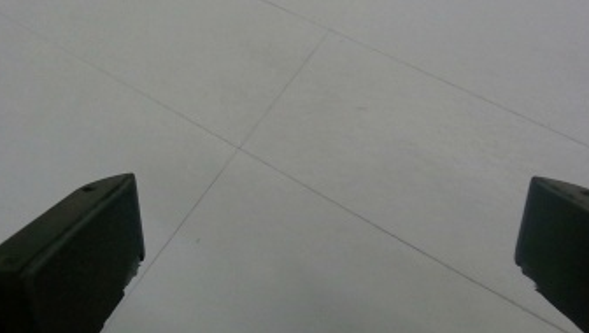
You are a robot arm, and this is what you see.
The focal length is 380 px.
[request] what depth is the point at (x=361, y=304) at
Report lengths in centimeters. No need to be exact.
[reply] around 16 cm
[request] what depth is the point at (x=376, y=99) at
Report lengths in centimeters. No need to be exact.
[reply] around 20 cm
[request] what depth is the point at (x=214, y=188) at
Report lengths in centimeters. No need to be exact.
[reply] around 18 cm
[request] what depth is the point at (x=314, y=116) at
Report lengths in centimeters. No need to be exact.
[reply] around 20 cm
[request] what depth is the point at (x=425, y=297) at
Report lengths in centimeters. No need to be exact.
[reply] around 16 cm
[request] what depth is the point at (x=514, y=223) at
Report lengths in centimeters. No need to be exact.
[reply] around 18 cm
